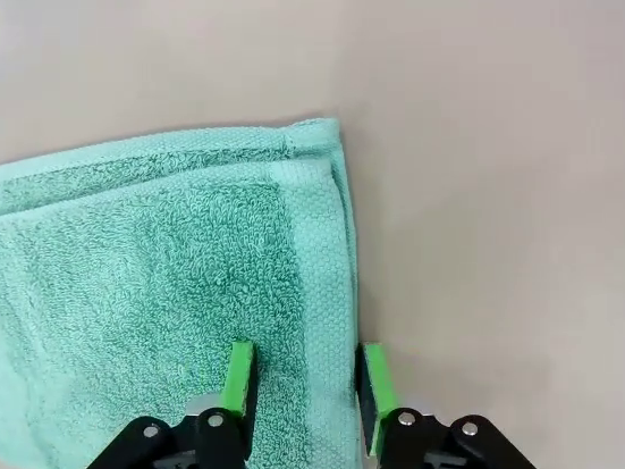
Find the distance between the mint green towel @ x=137, y=258 and the camera. Roughly is fine.
Answer:
14 centimetres
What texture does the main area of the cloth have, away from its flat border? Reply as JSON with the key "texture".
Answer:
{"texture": "looped terry pile"}
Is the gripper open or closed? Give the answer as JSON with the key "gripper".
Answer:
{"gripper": "open"}
distance from camera to point x=413, y=200? Roughly is fine.
Answer:
14 centimetres
If I drew a straight line from point x=381, y=210 to the mint green towel @ x=137, y=258, how long would it be? Roughly is fine.
Answer:
9 centimetres
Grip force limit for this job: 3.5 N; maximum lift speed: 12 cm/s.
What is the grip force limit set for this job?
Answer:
3.5 N
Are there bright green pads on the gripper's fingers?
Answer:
Yes, on both fingers.
